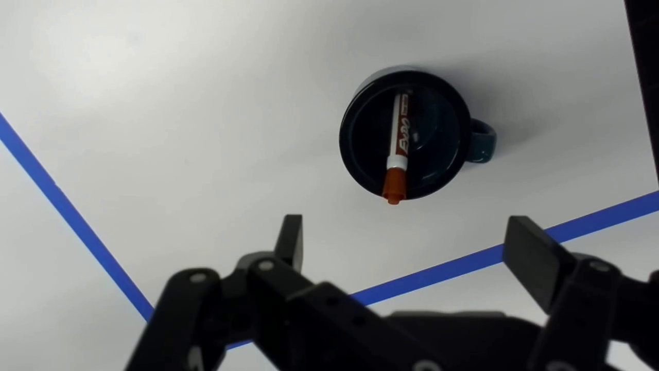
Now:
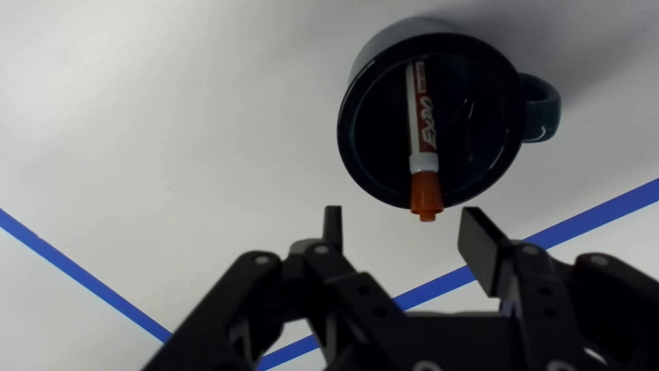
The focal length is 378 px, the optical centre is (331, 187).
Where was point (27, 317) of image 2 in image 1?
[16, 264]
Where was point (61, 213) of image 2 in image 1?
[86, 169]
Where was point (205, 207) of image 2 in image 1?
[213, 185]
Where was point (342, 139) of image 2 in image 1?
[343, 132]
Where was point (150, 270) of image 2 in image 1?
[148, 235]
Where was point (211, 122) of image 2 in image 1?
[237, 115]
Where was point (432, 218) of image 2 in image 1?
[397, 202]
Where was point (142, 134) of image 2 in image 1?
[178, 114]
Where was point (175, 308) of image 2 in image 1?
[159, 276]
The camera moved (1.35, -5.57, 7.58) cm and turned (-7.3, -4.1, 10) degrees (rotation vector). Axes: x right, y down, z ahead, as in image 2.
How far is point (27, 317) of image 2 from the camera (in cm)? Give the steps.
Match in image 1: (16, 264)
Lens distortion: small
Corrected for the turn = (16, 264) rotated by (7.3, 4.1, -10) degrees = (79, 259)
Parallax in y = 259 - 317 = -58 px
Pixels from centre = 259 - 187 = 72 px
Depth = (focal length * move down - pixels from centre * move ahead) / parallax = (378 * (-5.57) - 72 * 7.58) / (-58) = (-2105.46 - 545.76) / (-58) = -2651.22 / (-58) = 45.7 cm
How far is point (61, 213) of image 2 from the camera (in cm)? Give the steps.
Match in image 1: (86, 169)
Lens distortion: small
Corrected for the turn = (86, 169) rotated by (7.3, 4.1, -10) degrees = (118, 162)
Parallax in x = 118 - 61 = 57 px
Pixels from centre = 118 - 331 = -213 px
Depth = (focal length * move right - pixels from centre * move ahead) / parallax = (378 * 1.35 - (-213) * 7.58) / 57 = (510.3 - (-1614.54)) / 57 = 2124.84 / 57 = 37.3 cm
